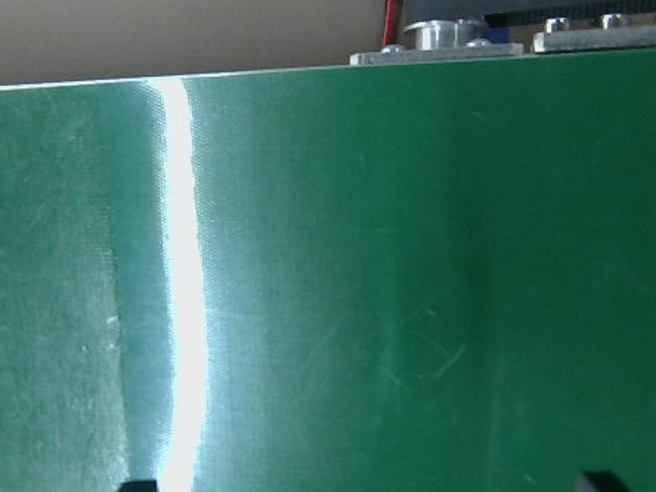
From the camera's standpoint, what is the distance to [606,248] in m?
0.190

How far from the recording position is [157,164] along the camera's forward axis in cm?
22.1

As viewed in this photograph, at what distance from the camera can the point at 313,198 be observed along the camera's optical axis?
8.26 inches

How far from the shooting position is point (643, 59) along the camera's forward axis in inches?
7.09

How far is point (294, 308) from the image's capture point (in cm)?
21.5

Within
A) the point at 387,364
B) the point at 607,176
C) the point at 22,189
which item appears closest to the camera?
the point at 607,176

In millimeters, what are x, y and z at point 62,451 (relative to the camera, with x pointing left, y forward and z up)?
(93, 240, -72)

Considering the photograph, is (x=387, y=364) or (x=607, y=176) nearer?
(x=607, y=176)

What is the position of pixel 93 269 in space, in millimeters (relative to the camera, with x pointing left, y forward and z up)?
(80, 232, -8)

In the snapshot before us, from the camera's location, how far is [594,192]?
7.42 inches

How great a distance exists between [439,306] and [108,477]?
0.130m

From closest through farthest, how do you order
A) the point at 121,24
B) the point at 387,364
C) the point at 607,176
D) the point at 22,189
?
the point at 607,176
the point at 387,364
the point at 22,189
the point at 121,24

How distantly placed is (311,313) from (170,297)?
1.90 inches

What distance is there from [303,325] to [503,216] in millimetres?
69

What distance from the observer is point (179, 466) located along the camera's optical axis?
0.753ft

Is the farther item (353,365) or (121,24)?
(121,24)

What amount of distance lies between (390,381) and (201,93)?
10.7 cm

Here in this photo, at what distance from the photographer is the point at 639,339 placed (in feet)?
0.624

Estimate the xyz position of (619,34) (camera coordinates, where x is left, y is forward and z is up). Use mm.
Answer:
(-77, 180, 56)

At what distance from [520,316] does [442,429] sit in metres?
0.041

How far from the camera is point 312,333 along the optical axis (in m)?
0.215

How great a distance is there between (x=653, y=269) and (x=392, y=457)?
3.68 inches
